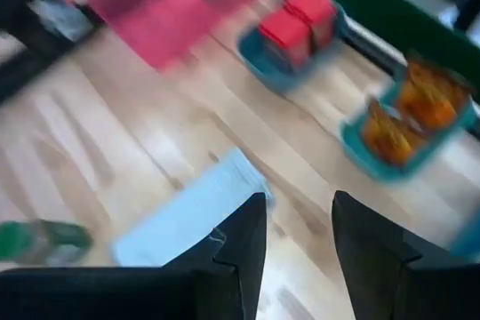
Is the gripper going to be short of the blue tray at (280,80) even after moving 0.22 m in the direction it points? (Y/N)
Y.

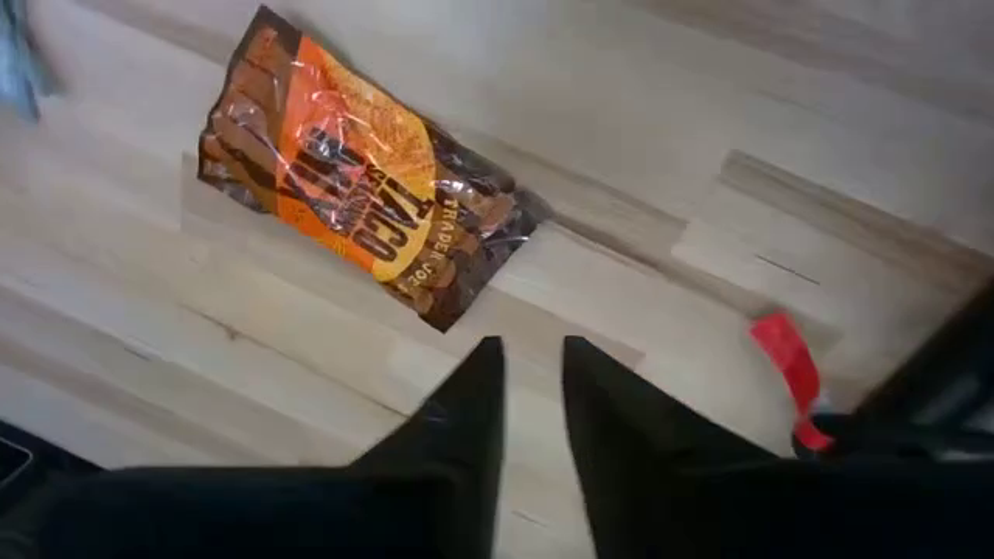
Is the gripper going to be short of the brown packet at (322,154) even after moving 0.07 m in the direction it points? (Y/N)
Y.

